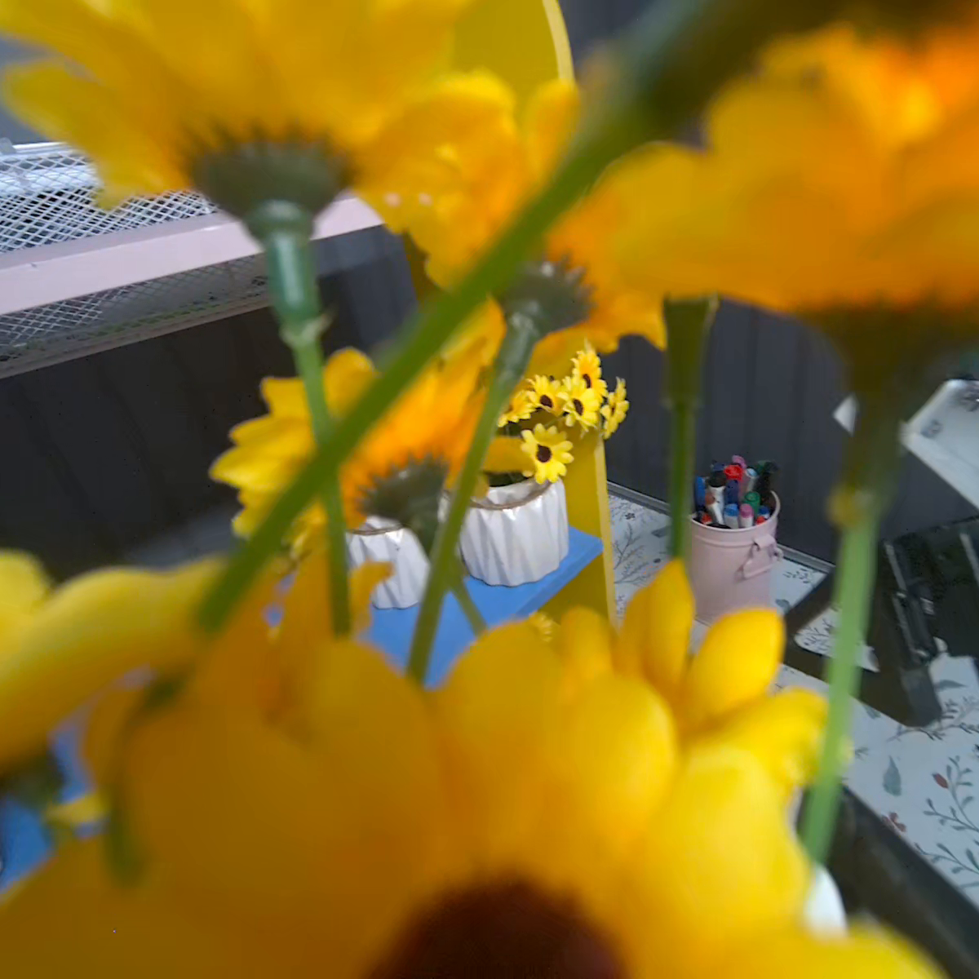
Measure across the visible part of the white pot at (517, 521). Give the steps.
Real size ≈ 7.7 cm
Edge pixels: (509, 485), (518, 584)
Apparent size = √((518 - 509)² + (584 - 485)²) = 99 px
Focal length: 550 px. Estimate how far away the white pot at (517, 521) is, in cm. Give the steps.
Distance from the camera = focal length · real size / apparent size = 550 · 7.7 / 99 = 42.8 cm
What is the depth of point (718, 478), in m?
0.516
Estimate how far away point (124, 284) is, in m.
0.196
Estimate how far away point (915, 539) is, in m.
0.216
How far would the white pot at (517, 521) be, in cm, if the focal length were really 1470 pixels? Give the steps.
Distance from the camera = focal length · real size / apparent size = 1470 · 7.7 / 99 = 114.3 cm
